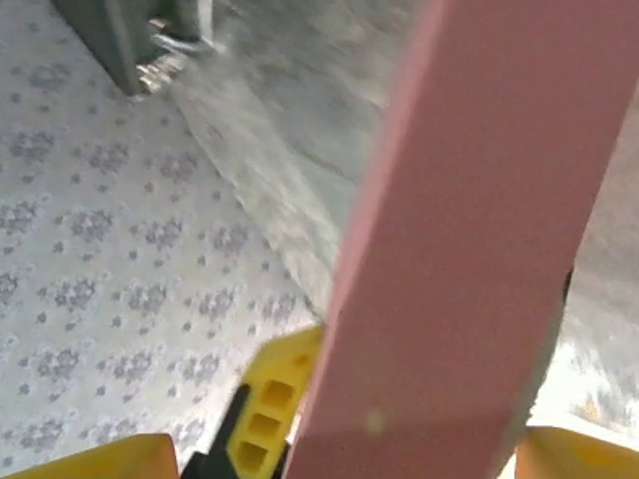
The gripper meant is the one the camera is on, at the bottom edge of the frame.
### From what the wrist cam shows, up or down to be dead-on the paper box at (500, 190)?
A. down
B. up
B

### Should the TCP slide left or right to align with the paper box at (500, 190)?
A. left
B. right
B

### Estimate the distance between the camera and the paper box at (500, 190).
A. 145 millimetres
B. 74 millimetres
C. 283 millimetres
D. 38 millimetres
B

